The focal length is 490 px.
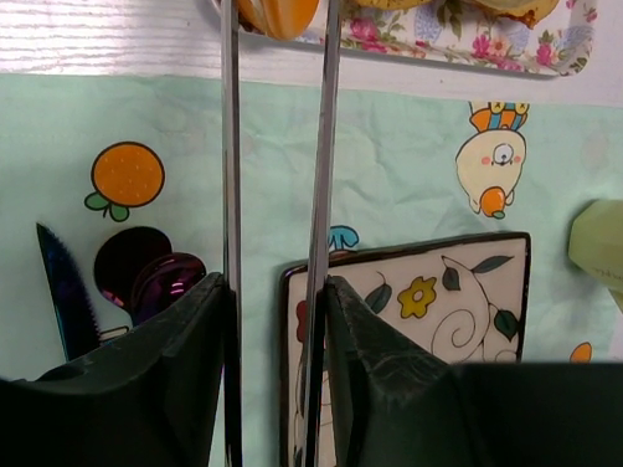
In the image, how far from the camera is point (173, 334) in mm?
94

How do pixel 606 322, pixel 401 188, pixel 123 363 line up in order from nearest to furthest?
pixel 123 363
pixel 401 188
pixel 606 322

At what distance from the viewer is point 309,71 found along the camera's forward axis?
0.280 metres

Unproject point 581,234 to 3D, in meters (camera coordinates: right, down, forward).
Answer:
(0.227, 0.000, 0.417)

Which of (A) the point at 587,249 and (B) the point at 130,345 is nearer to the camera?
(B) the point at 130,345

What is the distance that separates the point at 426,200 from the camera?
0.341m

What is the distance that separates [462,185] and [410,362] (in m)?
0.294

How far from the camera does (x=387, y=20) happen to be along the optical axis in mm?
295

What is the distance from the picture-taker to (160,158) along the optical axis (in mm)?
250

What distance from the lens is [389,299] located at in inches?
13.12

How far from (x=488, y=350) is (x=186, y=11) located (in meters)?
0.325

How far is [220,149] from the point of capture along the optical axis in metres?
0.264

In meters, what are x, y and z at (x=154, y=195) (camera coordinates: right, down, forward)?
(-0.082, -0.020, 0.253)

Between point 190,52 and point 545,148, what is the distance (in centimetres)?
28.7

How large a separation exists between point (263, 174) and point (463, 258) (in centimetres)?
16.3

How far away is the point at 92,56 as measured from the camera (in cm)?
22.5

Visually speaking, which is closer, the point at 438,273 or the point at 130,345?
the point at 130,345

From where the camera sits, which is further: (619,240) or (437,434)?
(619,240)

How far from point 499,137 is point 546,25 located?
89 mm

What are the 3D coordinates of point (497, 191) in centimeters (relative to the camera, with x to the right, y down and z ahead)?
(14.1, -3.2, 37.4)

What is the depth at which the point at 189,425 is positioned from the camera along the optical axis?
9.9 centimetres

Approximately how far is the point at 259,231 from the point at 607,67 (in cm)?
32.7

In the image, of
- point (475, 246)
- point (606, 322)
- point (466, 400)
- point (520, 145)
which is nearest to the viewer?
point (466, 400)
